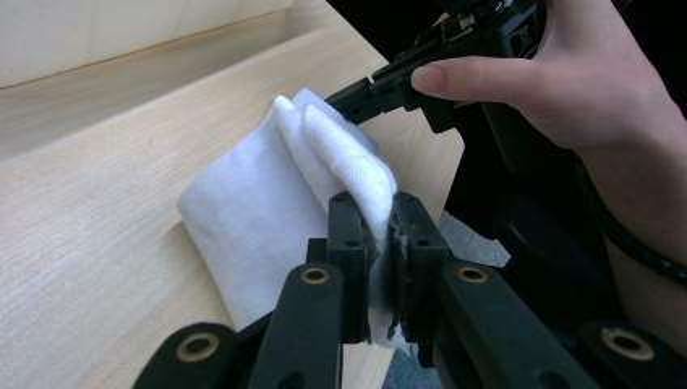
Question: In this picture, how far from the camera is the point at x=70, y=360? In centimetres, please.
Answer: 12.0 centimetres

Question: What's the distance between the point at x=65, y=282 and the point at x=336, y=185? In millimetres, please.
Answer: 108 millimetres

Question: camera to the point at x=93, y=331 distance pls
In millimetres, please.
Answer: 127 millimetres

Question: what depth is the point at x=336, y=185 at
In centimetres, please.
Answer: 12.0 centimetres

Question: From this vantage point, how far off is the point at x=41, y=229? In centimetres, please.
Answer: 13.5 centimetres

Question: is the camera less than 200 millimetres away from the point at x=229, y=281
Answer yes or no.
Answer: yes

